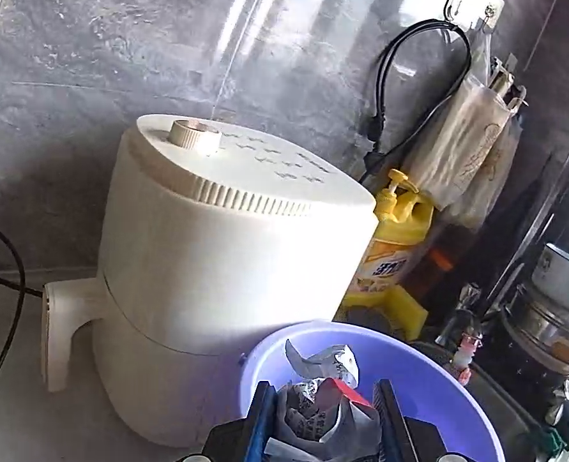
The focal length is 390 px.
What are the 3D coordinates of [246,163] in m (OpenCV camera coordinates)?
(-0.027, -0.049, 0.280)

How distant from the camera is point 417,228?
0.61m

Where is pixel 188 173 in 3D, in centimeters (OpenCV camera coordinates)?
(-5.5, -3.4, 22.0)

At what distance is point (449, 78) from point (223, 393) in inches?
22.52

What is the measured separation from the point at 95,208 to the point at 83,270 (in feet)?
0.26

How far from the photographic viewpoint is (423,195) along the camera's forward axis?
0.60 metres

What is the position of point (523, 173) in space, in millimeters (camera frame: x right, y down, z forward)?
(451, -128, 651)

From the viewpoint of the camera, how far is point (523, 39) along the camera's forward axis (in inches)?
24.19

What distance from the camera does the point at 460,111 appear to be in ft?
1.78

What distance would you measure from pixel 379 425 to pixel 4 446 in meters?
0.33

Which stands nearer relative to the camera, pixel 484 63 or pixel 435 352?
pixel 484 63

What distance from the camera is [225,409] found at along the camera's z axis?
29.0cm

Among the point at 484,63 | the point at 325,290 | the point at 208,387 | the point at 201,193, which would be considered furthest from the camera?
the point at 484,63

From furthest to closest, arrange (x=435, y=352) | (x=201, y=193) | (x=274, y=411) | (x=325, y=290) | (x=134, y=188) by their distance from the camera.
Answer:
(x=435, y=352) → (x=325, y=290) → (x=134, y=188) → (x=201, y=193) → (x=274, y=411)

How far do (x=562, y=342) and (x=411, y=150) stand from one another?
15.85 inches

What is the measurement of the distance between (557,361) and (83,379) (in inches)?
26.79

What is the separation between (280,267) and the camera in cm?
25.2

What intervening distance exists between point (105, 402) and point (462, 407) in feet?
1.06

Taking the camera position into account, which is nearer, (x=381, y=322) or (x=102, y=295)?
(x=102, y=295)

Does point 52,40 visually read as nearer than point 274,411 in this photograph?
No

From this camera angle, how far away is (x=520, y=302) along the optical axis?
23.94 inches

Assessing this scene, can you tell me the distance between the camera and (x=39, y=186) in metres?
0.35

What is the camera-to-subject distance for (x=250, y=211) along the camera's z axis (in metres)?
0.22
